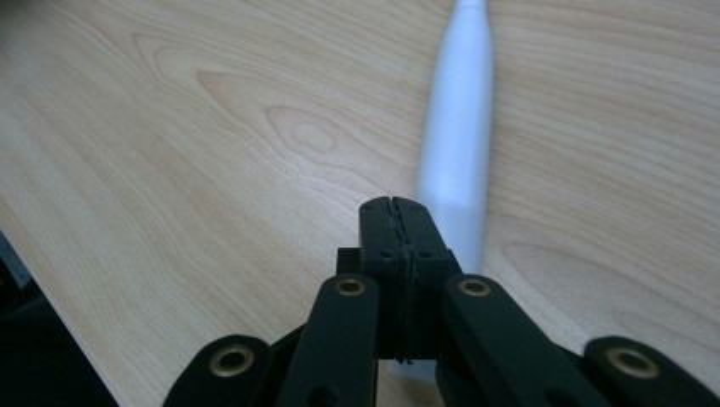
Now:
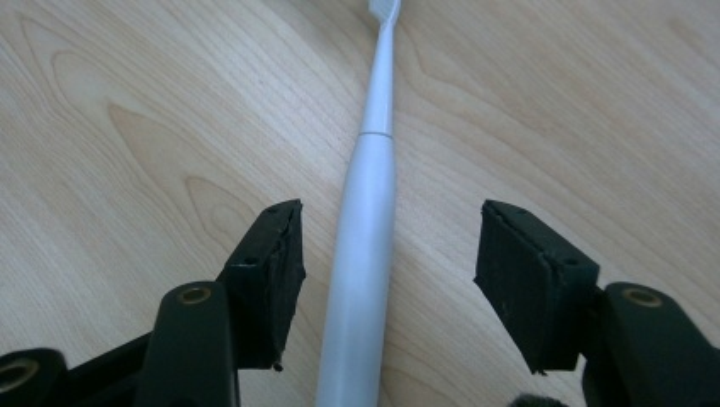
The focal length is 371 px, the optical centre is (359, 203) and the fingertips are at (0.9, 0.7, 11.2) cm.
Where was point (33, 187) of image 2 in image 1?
[134, 145]
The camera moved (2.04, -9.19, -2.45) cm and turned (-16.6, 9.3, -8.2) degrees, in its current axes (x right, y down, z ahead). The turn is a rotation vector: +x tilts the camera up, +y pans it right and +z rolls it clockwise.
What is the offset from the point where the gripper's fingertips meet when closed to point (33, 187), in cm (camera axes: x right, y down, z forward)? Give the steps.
Same point in image 1: (134, 145)
Lens distortion: small
With the camera's turn undone = (134, 145) rotated by (16.6, -9.3, 8.2) degrees = (30, -37)
Disparity in y = -37 - 187 = -224 px
Pixels from centre = -37 - 203 = -240 px
Depth = (focal length × move down - pixels from centre × move ahead) / disparity = (371 × (-9.19) - (-240) × (-2.45)) / (-224) = (-3409.49 - 588) / (-224) = -3997.49 / (-224) = 17.8 cm
Right of the camera ≈ -15.8 cm
Down from the camera ≈ -0.8 cm
From the fingertips = (right, down, depth) - fingertips = (-15.8, -0.8, 17.8) - (0.9, 0.7, 11.2) = (-16.7, -1.5, 6.6) cm
Between the fingers? no
